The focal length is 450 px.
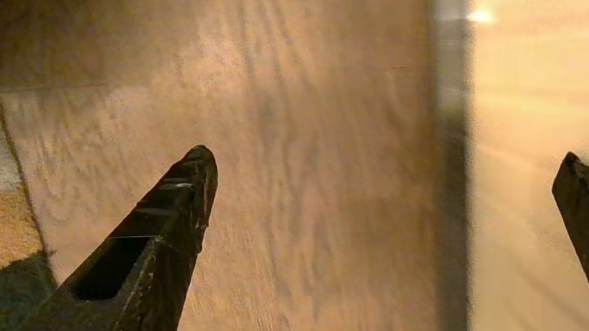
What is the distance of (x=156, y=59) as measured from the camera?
1.406ft

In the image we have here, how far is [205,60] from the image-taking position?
43.0 cm

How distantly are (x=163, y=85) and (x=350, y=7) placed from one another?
190 mm

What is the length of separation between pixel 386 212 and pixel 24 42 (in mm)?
369

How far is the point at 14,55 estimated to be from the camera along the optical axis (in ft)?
1.385

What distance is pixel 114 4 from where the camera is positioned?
419mm

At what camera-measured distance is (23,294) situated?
46.8 centimetres

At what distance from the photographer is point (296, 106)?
44.3 centimetres

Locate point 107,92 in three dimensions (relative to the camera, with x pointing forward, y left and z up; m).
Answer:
(0.432, 0.168, 0.066)

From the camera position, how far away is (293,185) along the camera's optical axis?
45.9 centimetres

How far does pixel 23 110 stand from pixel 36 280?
0.550 feet

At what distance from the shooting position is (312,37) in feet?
1.414

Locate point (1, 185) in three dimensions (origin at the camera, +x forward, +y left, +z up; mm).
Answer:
(444, 269, -20)

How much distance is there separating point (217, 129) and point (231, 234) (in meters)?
0.108

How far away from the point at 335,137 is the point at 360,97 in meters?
0.047

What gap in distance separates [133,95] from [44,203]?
135 millimetres

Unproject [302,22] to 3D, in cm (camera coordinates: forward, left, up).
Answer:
(42.8, -0.9, 13.4)

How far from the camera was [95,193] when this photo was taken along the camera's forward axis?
45.1 centimetres
